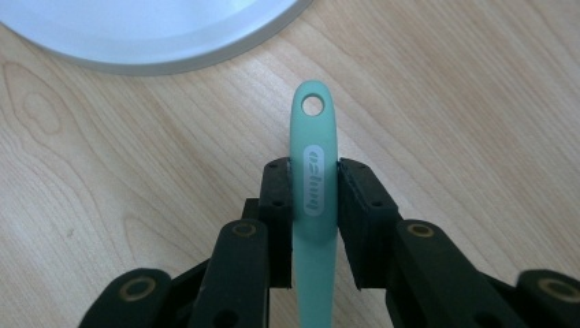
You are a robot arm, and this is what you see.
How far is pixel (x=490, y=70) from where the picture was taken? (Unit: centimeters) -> Approximately 14.3 cm.
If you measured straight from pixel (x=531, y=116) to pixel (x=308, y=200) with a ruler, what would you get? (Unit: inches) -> Approximately 4.8 in.
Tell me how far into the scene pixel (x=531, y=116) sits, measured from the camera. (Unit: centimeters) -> Approximately 14.0 cm.
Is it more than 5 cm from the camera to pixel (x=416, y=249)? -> Yep.
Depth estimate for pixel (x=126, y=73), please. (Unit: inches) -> Approximately 5.5 in.
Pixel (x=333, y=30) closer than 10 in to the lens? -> Yep.
